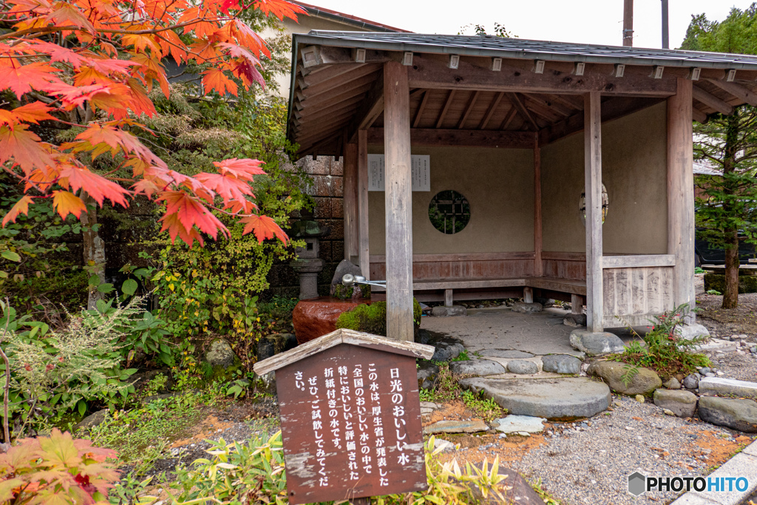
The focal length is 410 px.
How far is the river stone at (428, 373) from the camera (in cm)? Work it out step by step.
Endpoints: (428, 360), (428, 389)
Physical span ≈ 31.1 cm
Span in pixels = 389 − 360 = 29 px
Depth = focal length × physical span / span in pixels = 410 × 31.1 / 29 = 439.7 cm
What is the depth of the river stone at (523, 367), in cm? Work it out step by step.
Endpoints: (507, 366), (538, 366)
Physical span ≈ 35.5 cm
Span in pixels = 538 − 507 = 31 px
Depth = focal length × physical span / span in pixels = 410 × 35.5 / 31 = 469.5 cm
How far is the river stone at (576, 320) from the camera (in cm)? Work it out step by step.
Endpoints: (563, 319), (586, 321)
Physical span ≈ 36.9 cm
Span in pixels = √((586 − 563)² + (321 − 319)²) = 23 px
Depth = focal length × physical span / span in pixels = 410 × 36.9 / 23 = 657.8 cm
